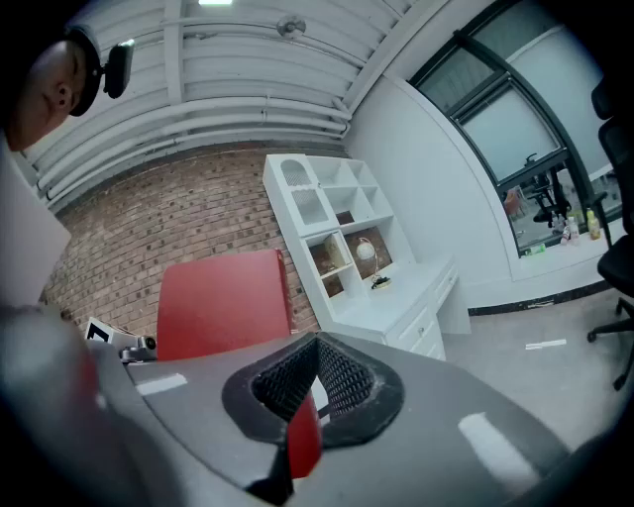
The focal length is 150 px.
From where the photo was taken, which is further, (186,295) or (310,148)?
(310,148)

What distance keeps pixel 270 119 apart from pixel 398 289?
178.5cm

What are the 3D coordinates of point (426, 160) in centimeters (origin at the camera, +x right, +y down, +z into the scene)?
(105.3, -92.1, 111.1)

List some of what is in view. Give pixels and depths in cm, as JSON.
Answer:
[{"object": "red book", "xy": [223, 303], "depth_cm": 15.0}]

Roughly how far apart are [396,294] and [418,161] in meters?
1.340

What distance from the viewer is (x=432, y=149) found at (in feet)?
3.334

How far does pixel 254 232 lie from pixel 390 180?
1.539 m

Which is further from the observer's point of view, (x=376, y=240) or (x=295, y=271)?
(x=376, y=240)

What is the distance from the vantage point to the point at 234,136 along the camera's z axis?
46.61 inches

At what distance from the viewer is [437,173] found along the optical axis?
1.072 meters

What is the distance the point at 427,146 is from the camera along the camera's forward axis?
1.041m

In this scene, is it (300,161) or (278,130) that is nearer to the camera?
(300,161)

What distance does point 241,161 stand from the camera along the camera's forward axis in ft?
3.801

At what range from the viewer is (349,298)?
1045 millimetres

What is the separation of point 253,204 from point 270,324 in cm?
116.4

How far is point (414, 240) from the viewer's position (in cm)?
144.7

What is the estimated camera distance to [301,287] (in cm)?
106.0

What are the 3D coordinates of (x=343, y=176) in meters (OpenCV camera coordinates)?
(0.245, -0.746, 1.296)
